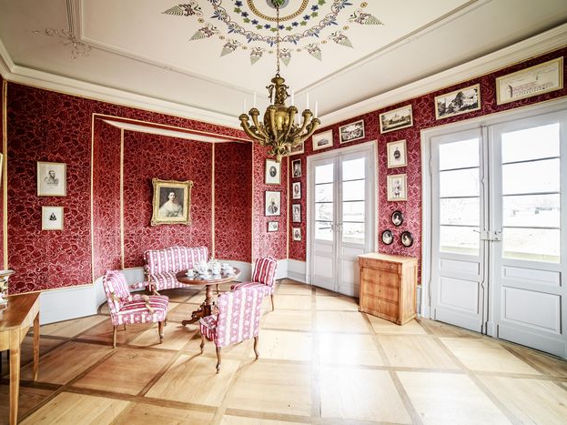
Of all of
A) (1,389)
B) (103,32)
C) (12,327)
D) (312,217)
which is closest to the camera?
(12,327)

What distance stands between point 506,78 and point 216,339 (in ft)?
15.9

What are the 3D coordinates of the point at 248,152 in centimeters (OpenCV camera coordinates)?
(-84, -145, 626)

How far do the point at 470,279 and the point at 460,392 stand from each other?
1.80m

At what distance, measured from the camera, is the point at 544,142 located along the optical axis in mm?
3230

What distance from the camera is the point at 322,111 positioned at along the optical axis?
18.5 ft

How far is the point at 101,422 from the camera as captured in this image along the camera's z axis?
2111mm

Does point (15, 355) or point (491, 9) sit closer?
point (15, 355)

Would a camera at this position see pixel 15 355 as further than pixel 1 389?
No

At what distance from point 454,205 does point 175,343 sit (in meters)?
4.47

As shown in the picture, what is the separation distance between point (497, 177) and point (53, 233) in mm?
6526

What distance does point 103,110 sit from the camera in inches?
171

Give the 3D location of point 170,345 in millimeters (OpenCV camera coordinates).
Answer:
(-1485, 1746, 3391)

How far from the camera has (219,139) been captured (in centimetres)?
618

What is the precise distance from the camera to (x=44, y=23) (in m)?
2.86

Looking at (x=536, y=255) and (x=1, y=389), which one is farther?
(x=536, y=255)

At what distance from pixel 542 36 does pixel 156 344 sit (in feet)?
19.7

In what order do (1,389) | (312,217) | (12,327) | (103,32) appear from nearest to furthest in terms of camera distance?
(12,327) → (1,389) → (103,32) → (312,217)

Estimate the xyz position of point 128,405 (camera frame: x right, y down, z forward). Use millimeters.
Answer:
(-1394, 1736, 2314)

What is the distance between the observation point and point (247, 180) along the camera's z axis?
631cm

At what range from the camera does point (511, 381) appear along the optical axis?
269cm

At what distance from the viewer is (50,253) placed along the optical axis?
396cm

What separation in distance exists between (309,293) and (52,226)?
15.4ft
